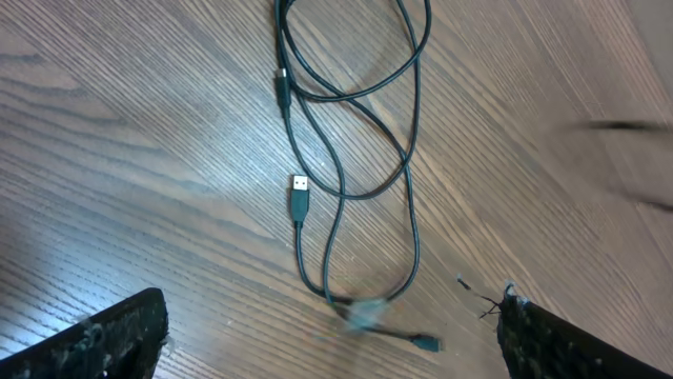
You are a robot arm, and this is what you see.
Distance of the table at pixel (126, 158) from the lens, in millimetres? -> About 255 millimeters
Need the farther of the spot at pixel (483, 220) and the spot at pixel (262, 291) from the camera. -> The spot at pixel (483, 220)
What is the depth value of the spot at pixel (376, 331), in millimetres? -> About 360 millimeters
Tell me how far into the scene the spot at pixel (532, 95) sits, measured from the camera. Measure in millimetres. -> About 414 millimeters
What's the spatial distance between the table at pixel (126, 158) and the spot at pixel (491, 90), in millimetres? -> About 370 millimeters
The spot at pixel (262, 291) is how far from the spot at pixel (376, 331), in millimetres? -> About 134 millimeters
